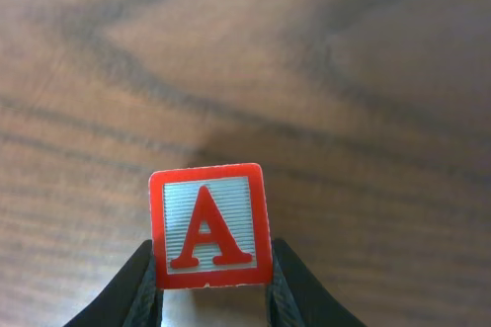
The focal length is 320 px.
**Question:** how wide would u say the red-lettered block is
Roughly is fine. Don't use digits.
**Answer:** Three centimetres.

